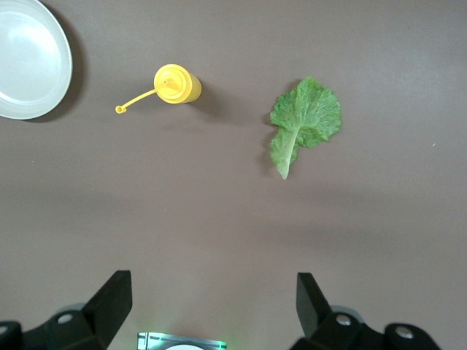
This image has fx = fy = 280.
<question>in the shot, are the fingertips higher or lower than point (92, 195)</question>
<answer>Lower</answer>
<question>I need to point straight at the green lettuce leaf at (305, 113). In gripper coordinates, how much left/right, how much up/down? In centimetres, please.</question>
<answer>Right: 13.3 cm / up: 13.0 cm</answer>
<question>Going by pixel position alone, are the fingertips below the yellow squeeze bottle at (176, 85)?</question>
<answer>Yes</answer>
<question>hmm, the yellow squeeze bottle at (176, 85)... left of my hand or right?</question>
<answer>Left</answer>
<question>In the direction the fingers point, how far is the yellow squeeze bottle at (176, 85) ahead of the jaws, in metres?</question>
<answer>0.198 m</answer>
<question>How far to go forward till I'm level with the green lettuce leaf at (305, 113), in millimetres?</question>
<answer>334 mm</answer>
